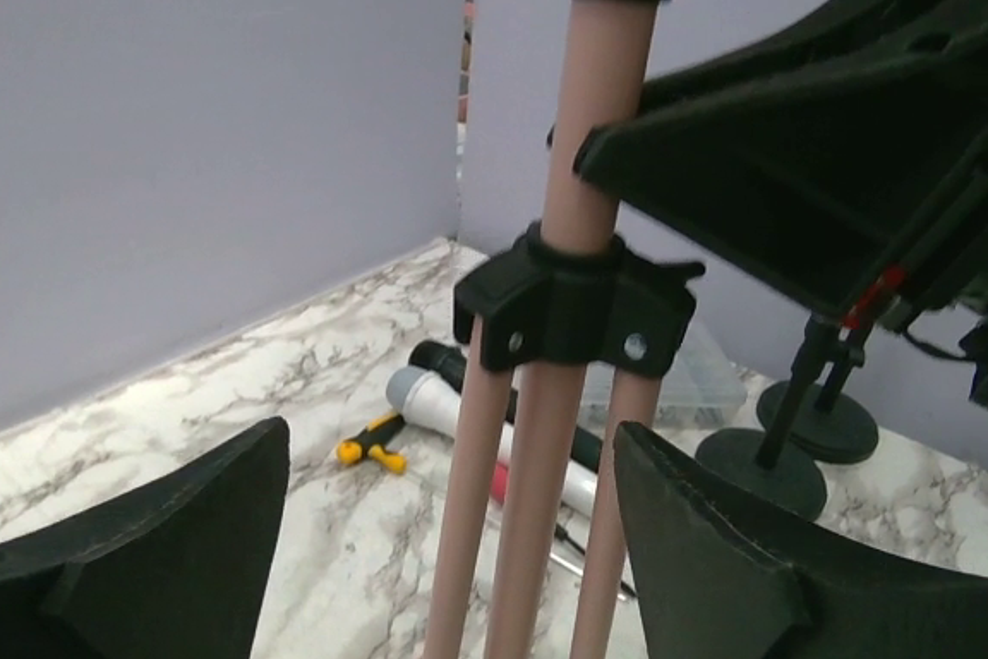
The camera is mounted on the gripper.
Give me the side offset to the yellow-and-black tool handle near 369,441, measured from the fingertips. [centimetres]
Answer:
8.6 centimetres to the left
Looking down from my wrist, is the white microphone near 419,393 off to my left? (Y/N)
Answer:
Y
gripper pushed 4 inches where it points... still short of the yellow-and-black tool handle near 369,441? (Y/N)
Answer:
Y
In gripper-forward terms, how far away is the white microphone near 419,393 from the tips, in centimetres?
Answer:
Approximately 26.5 centimetres
